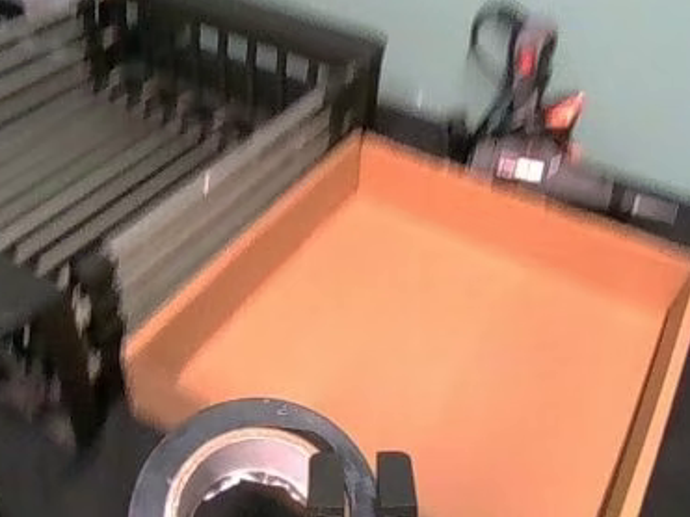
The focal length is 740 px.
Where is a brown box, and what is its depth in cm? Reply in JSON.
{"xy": [480, 330], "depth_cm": 37.0}
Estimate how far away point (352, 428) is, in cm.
32.1
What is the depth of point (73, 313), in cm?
26.3
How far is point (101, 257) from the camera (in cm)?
28.2
